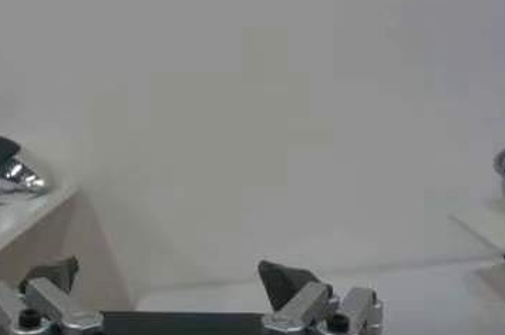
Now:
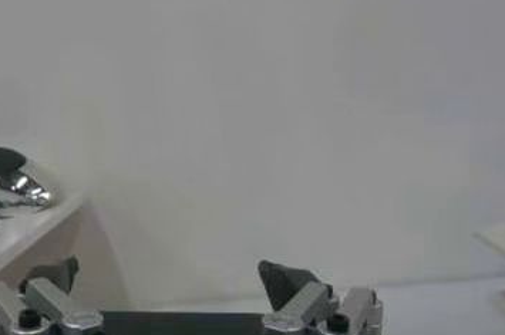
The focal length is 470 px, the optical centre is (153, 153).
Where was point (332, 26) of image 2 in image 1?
[320, 15]
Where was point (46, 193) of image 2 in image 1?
[40, 181]
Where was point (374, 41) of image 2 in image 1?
[362, 30]
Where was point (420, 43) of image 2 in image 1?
[406, 32]
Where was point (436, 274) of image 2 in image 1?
[420, 258]
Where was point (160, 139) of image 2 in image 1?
[152, 127]
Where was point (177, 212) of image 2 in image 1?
[169, 198]
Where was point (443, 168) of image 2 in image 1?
[428, 154]
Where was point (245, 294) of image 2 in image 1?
[237, 279]
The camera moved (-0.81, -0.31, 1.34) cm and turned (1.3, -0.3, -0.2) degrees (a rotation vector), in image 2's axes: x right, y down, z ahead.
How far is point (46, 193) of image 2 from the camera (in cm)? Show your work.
Match in image 1: (40, 181)
Lens distortion: small
Corrected for the turn = (40, 181) rotated by (-1.3, 0.3, 0.2) degrees = (42, 191)
Parallax in x = 42 - 46 = -4 px, too small to triangulate
Depth ≈ 72.8 cm
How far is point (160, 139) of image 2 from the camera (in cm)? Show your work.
Match in image 1: (152, 127)
Lens distortion: small
Corrected for the turn = (152, 127) rotated by (-1.3, 0.3, 0.2) degrees = (155, 138)
Parallax in x = 155 - 160 = -5 px, too small to triangulate
Depth ≈ 73.9 cm
